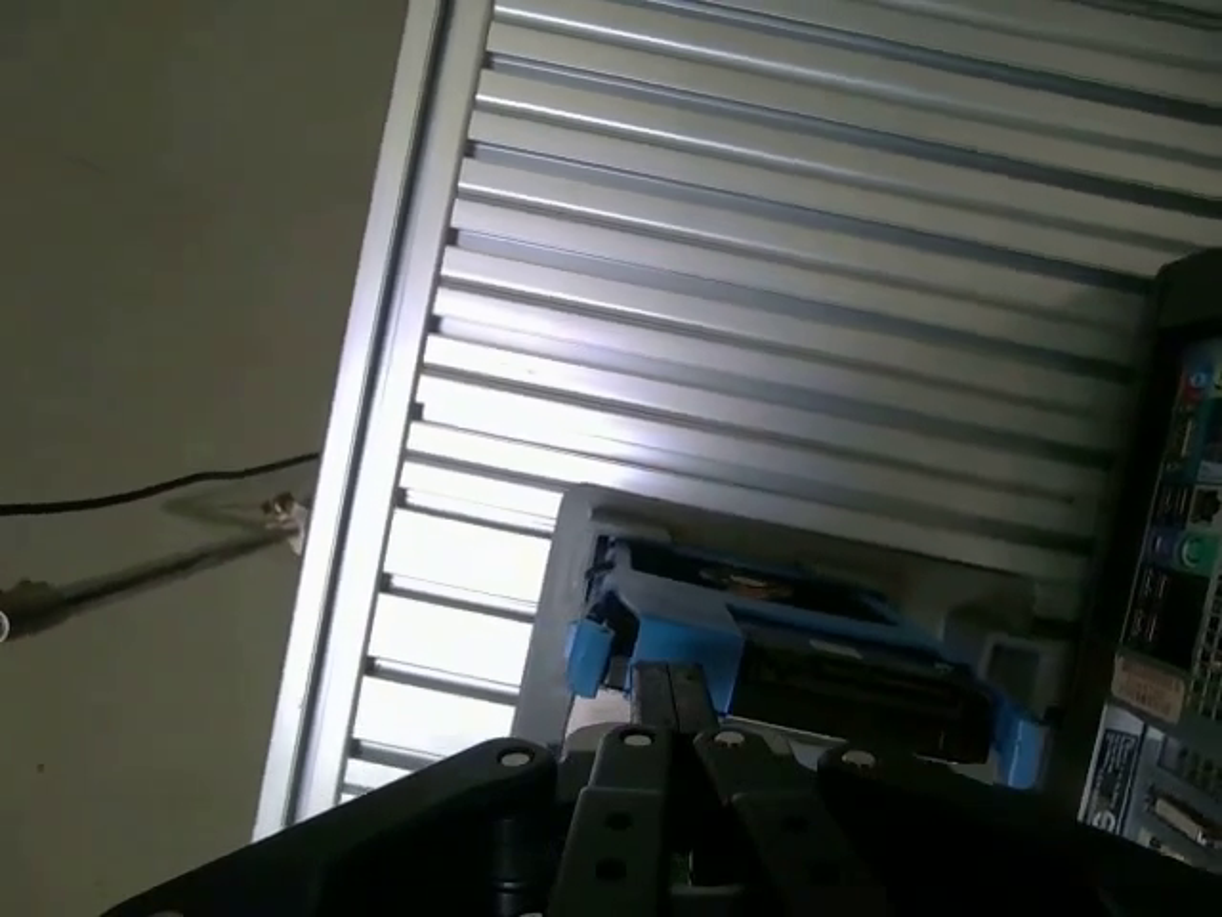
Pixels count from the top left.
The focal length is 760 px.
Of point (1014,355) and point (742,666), point (742,666) is higher.
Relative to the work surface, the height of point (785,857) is 255 mm.
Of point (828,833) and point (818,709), point (818,709) is lower.
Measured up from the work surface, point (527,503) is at 0 mm.
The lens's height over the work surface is 334 mm.
